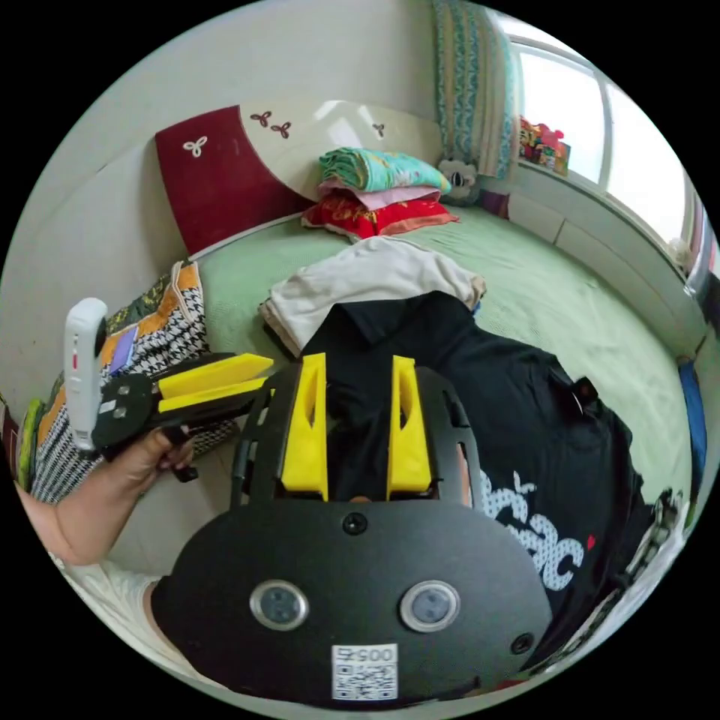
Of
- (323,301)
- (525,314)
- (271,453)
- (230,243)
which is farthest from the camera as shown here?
(230,243)

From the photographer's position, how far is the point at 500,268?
59.3 centimetres

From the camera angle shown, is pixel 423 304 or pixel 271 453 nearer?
pixel 271 453

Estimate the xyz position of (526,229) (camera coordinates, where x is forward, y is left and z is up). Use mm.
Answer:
(1022, -1154, 949)

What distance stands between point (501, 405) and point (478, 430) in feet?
0.219

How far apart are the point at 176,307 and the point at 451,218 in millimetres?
1299

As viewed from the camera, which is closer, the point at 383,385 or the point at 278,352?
the point at 383,385

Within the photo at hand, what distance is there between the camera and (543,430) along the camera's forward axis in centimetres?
26.6

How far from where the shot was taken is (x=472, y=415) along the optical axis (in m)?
0.293

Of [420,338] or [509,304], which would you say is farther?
[509,304]

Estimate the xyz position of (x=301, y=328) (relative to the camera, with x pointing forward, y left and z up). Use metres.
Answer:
(0.339, 0.101, 0.062)

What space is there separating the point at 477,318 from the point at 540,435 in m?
0.274

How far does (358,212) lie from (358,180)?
130 millimetres

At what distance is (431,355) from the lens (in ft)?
1.066

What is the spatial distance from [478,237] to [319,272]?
2.800 feet

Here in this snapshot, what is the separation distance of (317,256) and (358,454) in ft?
2.011

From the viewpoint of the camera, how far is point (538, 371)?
12.95 inches

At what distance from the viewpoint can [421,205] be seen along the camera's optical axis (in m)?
0.805

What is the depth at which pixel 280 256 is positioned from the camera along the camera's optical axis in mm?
633

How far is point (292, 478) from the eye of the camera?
0.198ft

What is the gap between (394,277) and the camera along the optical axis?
0.362 metres

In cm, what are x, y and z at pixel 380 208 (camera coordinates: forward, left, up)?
(70.2, -7.2, 62.0)

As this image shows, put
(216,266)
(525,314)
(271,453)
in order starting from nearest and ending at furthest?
(271,453)
(525,314)
(216,266)
